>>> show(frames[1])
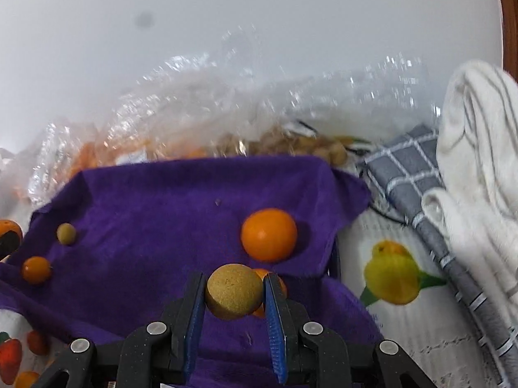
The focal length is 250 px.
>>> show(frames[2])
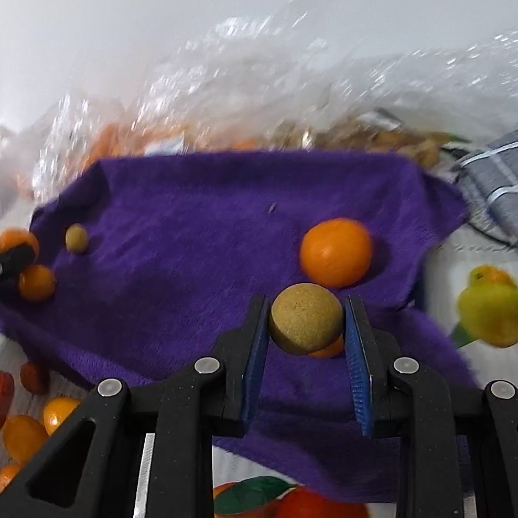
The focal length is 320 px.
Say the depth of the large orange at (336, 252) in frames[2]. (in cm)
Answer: 17.7 centimetres
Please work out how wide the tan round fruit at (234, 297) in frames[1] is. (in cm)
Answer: 2.5 centimetres
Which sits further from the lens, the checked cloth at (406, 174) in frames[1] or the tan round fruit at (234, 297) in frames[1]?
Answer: The checked cloth
